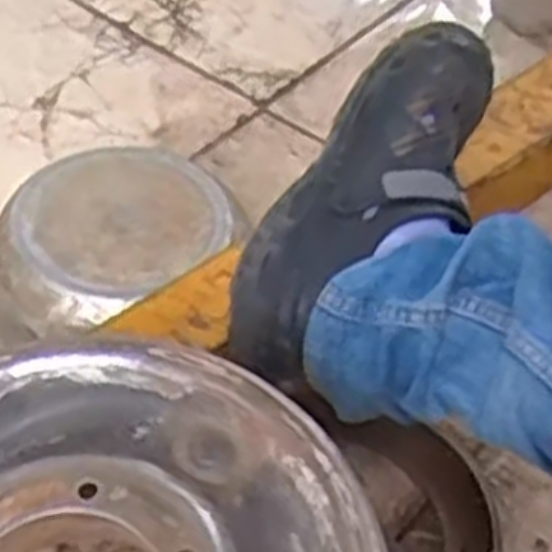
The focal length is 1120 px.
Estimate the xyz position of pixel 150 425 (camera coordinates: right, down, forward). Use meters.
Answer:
(-0.059, 0.071, 0.524)

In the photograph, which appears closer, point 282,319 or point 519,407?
point 519,407

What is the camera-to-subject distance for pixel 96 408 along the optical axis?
52.8cm

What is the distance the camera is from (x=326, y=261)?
681mm

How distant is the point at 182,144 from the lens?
1.125 m

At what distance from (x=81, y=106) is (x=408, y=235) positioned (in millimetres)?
550

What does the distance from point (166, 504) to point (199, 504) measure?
0.015 metres

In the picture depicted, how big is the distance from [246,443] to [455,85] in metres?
0.329

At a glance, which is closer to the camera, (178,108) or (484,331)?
(484,331)

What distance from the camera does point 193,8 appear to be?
125.9 centimetres

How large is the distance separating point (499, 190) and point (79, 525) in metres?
0.510

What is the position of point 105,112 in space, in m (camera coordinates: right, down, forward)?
(-0.172, -0.163, 1.137)

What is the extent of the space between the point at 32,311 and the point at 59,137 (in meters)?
0.330

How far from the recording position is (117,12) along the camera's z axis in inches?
49.29

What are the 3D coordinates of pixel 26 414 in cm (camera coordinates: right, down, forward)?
(-12.0, 6.6, 53.0)

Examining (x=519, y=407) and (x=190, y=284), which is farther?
(x=190, y=284)

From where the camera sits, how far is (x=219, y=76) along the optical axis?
121.0 centimetres

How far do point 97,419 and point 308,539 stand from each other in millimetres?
119

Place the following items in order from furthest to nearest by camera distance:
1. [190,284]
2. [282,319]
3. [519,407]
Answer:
[190,284]
[282,319]
[519,407]

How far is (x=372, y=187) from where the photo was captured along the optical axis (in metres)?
0.692

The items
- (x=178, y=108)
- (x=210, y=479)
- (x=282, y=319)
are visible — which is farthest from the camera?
(x=178, y=108)

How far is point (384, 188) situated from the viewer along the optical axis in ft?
2.270

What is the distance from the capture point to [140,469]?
1.649 feet
